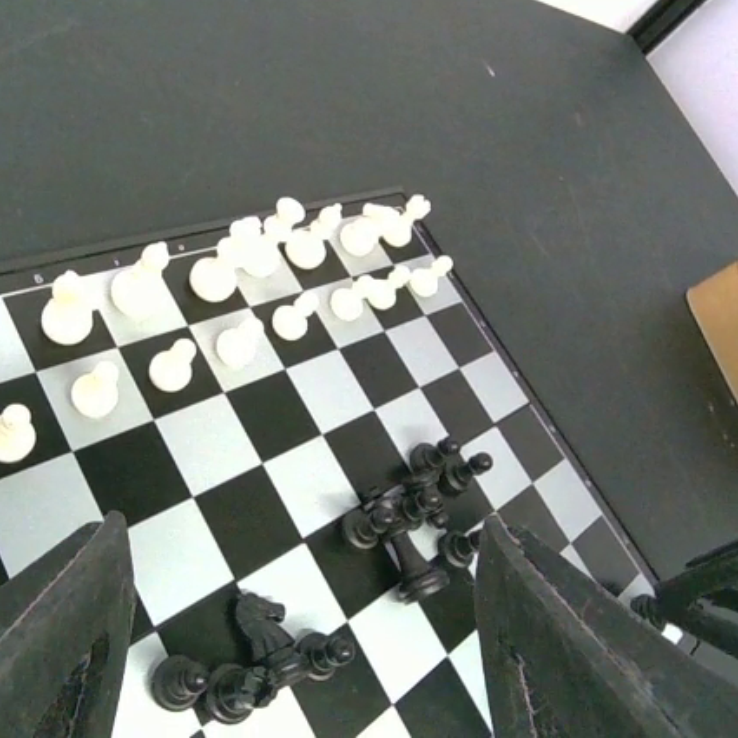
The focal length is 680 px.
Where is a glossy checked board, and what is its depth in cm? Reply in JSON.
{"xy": [233, 473], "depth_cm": 25.3}
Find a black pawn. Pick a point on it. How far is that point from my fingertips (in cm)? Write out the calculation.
Where the fingertips would meet: at (307, 560), depth ~ 9.6 cm
Black pawn: at (179, 681), depth ~ 19.6 cm
Ahead = object depth - fingertip depth = 19.6 - 9.6 = 10.0 cm
Right of the fingertips ~ -3.6 cm
Down from the fingertips ~ 7.0 cm
Distance = sqrt(ahead**2 + right**2 + down**2) = sqrt(10.0**2 + (-3.6)**2 + 7.0**2) = 12.7 cm
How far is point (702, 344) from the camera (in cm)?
50.2
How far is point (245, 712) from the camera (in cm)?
20.7
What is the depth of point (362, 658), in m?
0.240
